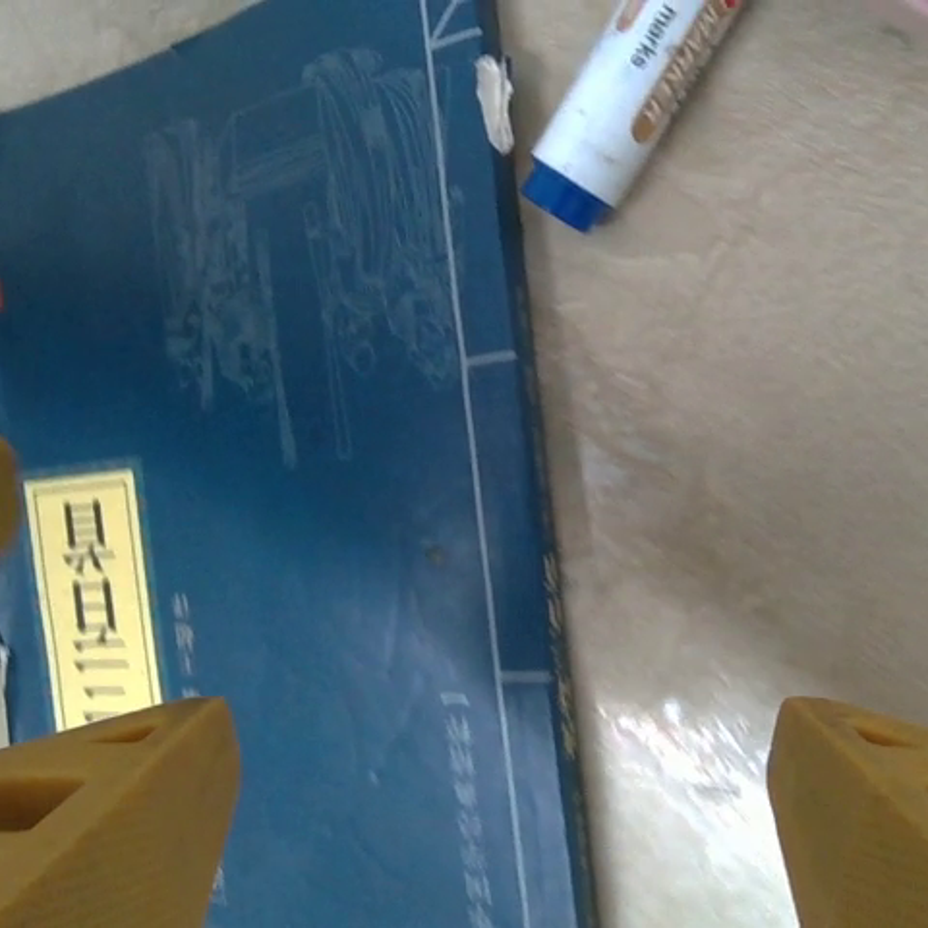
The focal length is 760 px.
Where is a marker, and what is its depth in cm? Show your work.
Position in the image: (660, 43)
Opposite edges: (585, 68), (670, 121)
Apparent span = √((670 - 585)² + (121 - 68)²) = 100 px
Real span ≈ 1.3 cm
Depth = focal length · real span / apparent span = 760 · 1.3 / 100 = 9.9 cm
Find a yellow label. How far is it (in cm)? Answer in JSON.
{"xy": [87, 550], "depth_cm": 14.8}
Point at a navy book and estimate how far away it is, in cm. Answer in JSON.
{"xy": [238, 314], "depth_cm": 12.9}
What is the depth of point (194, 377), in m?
0.134
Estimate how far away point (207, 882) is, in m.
0.088
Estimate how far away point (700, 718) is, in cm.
10.9
